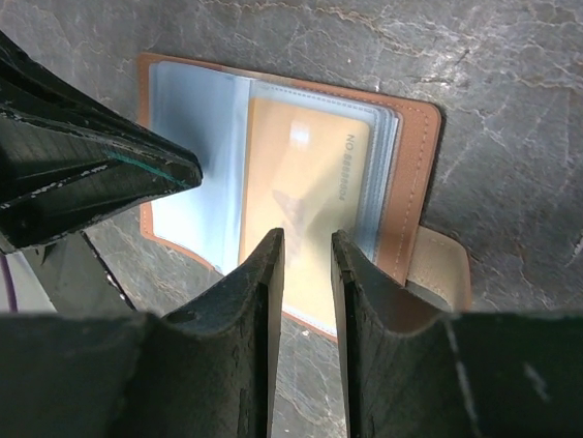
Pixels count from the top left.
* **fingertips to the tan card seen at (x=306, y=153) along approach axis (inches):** 1.1
